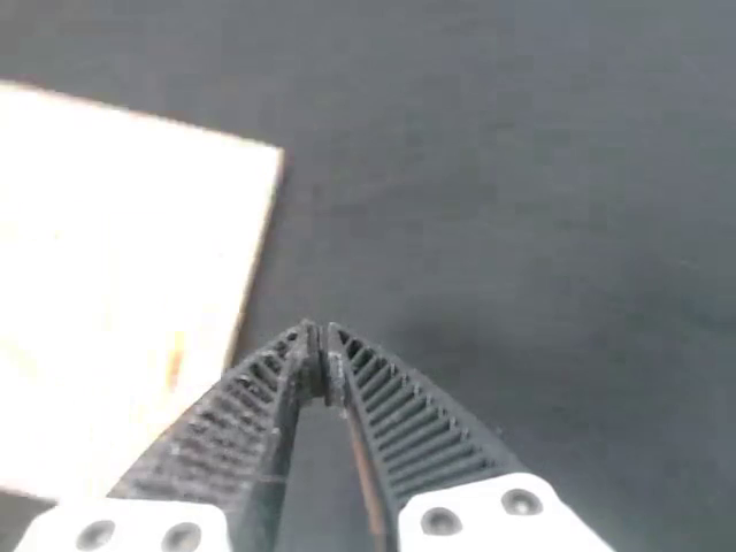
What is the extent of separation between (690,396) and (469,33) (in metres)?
0.16

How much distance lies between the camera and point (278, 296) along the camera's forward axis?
17.6 cm

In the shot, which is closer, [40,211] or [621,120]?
[40,211]

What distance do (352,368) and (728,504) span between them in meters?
0.14

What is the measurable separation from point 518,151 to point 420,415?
135mm

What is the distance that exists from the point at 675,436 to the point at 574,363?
40 millimetres

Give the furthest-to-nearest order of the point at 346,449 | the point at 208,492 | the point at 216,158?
the point at 216,158 → the point at 346,449 → the point at 208,492

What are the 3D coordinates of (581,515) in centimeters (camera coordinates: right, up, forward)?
(6.9, -7.8, 16.4)

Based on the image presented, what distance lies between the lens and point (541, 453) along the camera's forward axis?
0.553 ft

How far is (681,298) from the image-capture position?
0.615 ft

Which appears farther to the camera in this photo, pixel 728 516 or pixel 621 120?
pixel 621 120

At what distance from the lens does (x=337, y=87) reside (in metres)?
0.20

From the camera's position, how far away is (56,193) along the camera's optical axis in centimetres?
18.0

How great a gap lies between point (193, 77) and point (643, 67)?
7.11 inches

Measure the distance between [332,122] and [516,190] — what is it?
0.241 feet

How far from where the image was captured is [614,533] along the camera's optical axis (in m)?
0.16

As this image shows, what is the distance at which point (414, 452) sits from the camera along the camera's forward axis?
0.291 ft

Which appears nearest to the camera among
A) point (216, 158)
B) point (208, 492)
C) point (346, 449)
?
point (208, 492)

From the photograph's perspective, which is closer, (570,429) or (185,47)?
(570,429)

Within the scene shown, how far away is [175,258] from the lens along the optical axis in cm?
17.6

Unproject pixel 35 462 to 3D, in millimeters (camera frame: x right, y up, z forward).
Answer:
(-97, -58, 156)

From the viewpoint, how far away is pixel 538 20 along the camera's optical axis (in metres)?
0.22

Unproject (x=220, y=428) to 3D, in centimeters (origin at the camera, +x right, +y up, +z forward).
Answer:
(-2.5, -2.8, 9.3)
